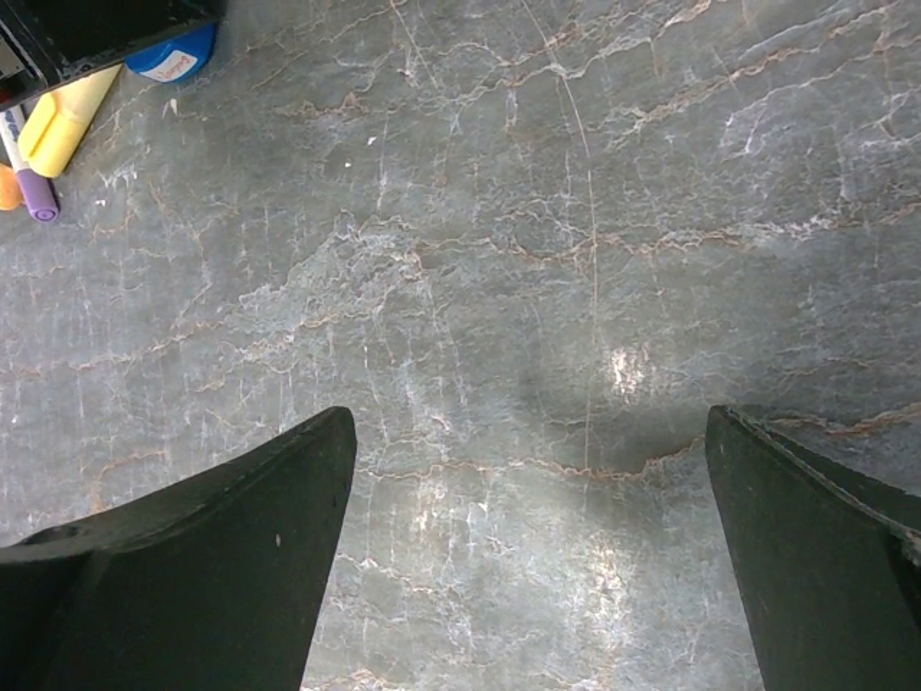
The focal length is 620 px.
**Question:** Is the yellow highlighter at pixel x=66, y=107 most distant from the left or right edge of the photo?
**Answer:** Right.

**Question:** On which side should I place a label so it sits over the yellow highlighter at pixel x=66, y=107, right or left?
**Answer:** Left.

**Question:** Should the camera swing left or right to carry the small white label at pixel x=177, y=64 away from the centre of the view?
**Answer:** Right.

